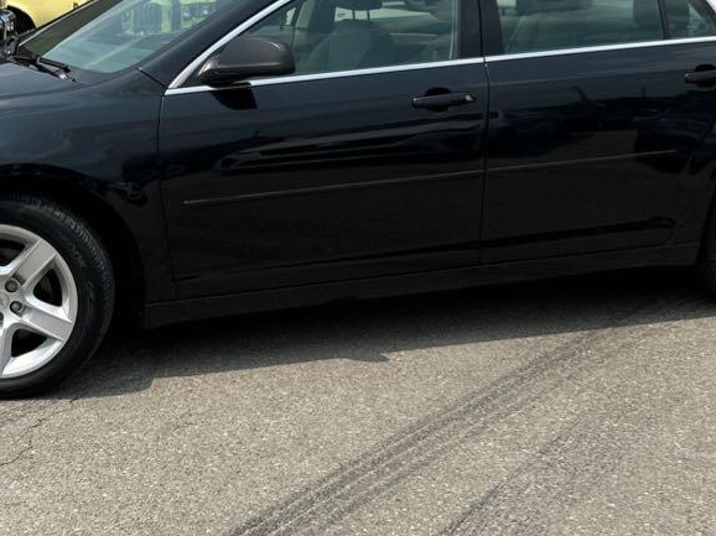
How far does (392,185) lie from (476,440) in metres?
1.03

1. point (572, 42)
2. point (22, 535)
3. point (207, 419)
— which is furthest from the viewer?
point (572, 42)

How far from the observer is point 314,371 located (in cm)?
490

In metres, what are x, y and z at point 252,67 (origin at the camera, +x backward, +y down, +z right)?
(-4.58, -0.66, -0.35)

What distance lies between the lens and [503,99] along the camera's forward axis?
506cm

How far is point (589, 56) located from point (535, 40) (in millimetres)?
217

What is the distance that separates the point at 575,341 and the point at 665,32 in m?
1.25

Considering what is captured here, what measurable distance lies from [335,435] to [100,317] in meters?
0.88

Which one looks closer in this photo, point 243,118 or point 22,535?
point 22,535

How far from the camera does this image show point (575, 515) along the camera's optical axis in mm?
3807

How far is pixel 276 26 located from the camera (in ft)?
16.0

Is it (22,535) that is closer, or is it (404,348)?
(22,535)

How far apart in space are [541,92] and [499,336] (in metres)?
0.94

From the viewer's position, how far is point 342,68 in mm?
4915

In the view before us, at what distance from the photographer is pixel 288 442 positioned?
168 inches

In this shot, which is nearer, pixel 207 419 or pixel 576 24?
pixel 207 419

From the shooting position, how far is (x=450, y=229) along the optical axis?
16.6 feet

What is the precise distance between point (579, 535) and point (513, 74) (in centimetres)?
198

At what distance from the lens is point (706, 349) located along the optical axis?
520 centimetres

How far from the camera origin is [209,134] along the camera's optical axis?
4.66 meters

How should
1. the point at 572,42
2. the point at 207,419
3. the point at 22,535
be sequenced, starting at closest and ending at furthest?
1. the point at 22,535
2. the point at 207,419
3. the point at 572,42

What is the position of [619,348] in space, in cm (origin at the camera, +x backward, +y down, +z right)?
(-521, 29, 96)

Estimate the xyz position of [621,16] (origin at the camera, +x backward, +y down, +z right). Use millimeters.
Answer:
(-5387, -971, 1017)
